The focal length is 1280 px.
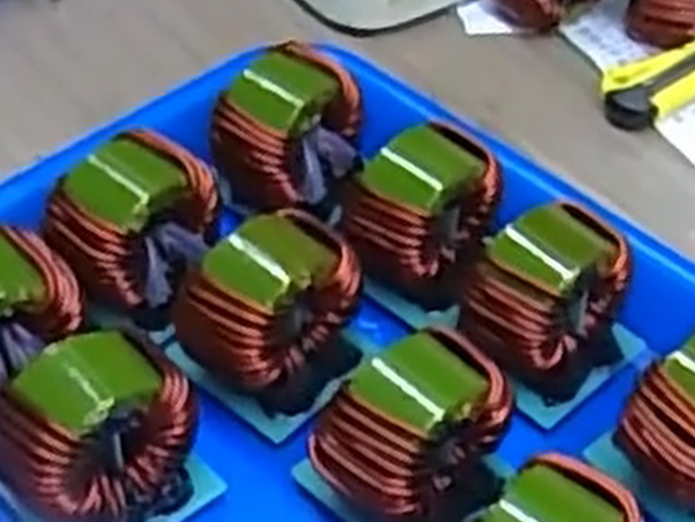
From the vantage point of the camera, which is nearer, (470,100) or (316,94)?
(316,94)

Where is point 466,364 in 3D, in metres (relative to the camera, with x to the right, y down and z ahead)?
(0.031, 0.027, 0.329)

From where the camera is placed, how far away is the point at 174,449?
0.333 m

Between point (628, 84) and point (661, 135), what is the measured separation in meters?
0.022

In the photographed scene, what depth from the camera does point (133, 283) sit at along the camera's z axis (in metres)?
0.372

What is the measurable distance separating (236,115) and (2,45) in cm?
14.5

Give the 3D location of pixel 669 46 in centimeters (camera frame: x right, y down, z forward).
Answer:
(12.5, -8.3, 49.1)

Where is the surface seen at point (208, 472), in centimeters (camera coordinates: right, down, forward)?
(-3.7, 5.6, 34.6)

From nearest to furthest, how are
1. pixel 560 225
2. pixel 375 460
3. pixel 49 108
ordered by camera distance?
pixel 375 460
pixel 560 225
pixel 49 108

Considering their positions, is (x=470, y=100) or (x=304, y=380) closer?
(x=304, y=380)

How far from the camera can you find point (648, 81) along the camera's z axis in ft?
1.540

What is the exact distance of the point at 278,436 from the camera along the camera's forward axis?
363 millimetres

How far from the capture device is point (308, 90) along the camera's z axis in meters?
0.400

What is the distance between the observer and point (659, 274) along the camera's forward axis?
374 mm

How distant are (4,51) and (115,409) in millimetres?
225

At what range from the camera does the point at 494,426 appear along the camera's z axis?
329 mm

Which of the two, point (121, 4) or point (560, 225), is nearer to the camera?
point (560, 225)

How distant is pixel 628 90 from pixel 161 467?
23.0 cm

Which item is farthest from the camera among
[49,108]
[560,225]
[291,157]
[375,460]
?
[49,108]

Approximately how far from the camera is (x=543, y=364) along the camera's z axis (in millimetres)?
355

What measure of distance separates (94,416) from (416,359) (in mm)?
81

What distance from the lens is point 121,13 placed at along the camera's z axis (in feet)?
1.670
